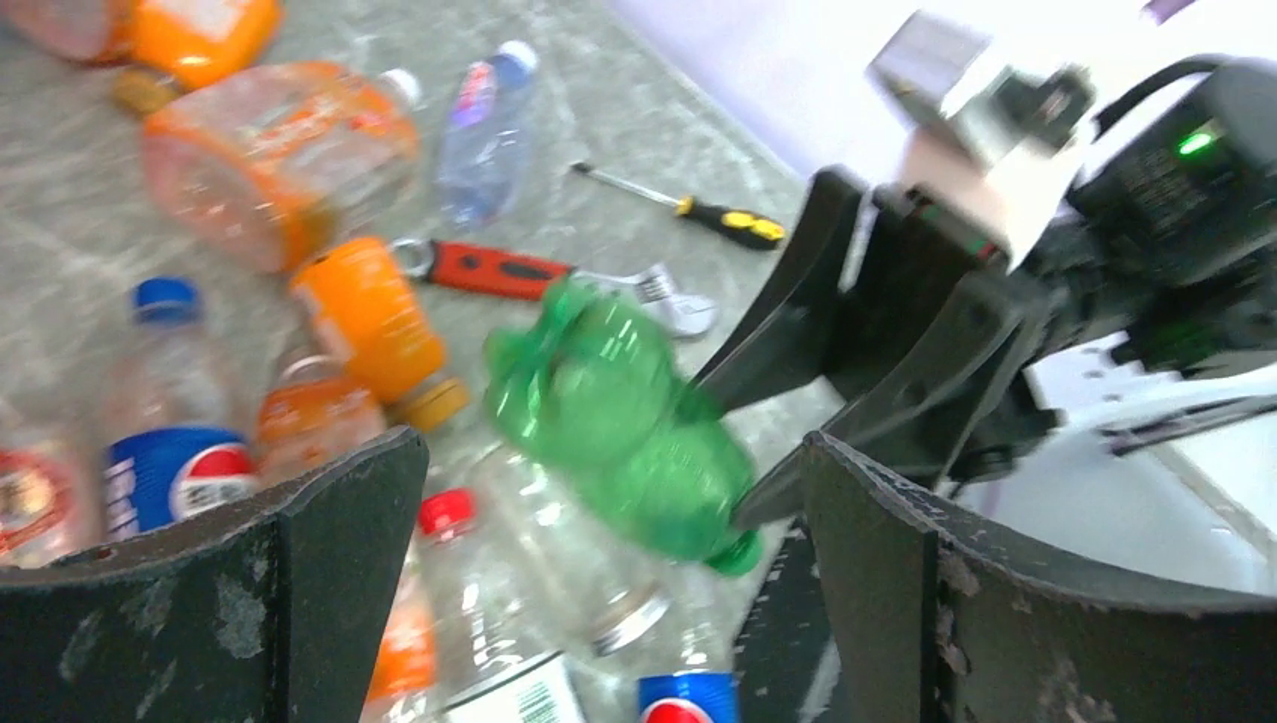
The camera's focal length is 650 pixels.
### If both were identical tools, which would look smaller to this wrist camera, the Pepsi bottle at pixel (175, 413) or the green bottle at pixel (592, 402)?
the Pepsi bottle

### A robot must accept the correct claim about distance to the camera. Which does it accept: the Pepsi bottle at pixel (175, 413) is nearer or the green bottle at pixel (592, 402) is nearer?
the green bottle is nearer

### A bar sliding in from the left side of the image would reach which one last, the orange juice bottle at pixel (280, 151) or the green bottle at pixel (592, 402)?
the green bottle

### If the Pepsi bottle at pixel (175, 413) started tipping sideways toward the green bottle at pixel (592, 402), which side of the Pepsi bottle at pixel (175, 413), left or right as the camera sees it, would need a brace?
right

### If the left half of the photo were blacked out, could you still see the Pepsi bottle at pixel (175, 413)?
no

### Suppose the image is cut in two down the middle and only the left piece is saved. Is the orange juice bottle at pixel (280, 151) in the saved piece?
yes

